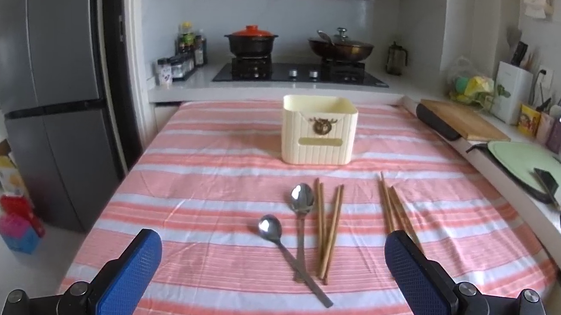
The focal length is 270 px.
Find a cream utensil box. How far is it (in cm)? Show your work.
Position in the image: (318, 126)
Edge pixels: (282, 129), (355, 132)
Apparent size = √((355 - 282)² + (132 - 129)²) = 73 px
Physical size ≈ 15.8 cm
Distance from the camera = focal length · physical size / apparent size = 270 · 15.8 / 73 = 58.4 cm
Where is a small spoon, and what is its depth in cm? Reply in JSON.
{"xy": [268, 225], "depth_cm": 39.8}
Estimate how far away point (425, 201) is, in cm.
47.5
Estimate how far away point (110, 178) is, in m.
1.06
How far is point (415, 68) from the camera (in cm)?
121.9
